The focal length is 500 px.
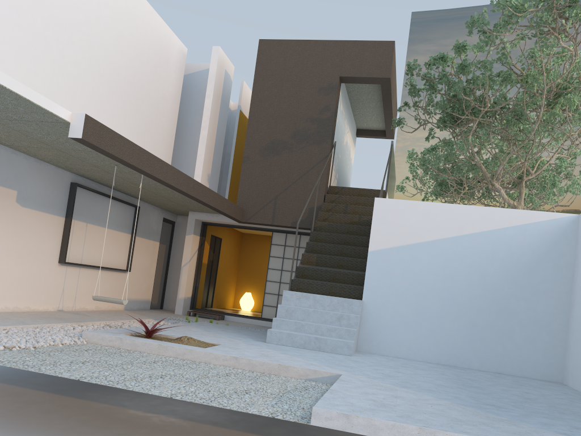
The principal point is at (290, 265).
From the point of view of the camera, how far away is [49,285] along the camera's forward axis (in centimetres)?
768

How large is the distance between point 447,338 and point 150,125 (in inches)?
273

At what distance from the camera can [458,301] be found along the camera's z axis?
6.95 meters

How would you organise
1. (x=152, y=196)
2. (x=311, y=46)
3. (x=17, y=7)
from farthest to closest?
(x=311, y=46), (x=152, y=196), (x=17, y=7)

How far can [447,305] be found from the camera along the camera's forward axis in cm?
697

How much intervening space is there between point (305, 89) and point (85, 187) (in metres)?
4.63

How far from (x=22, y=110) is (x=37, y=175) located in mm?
2530

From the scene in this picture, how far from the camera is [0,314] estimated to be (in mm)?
6486

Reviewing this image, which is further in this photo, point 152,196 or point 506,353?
point 152,196

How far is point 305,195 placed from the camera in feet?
32.0

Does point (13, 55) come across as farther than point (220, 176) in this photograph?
No

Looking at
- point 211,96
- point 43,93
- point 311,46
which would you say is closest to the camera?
point 43,93

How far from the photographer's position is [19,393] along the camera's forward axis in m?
5.46

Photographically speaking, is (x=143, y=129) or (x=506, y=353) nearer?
(x=506, y=353)

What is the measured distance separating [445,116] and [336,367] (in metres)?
6.56

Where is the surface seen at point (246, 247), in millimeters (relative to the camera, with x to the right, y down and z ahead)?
(-1193, -492, 13595)

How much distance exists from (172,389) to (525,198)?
524 inches

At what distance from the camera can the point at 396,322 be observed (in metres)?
7.11

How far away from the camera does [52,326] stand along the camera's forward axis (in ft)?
20.2

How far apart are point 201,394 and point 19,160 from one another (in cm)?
494

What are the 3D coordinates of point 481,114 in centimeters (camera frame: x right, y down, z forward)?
(315, -248, 826)

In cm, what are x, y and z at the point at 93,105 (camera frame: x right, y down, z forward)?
(-322, -261, 819)

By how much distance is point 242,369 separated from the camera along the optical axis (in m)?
5.05
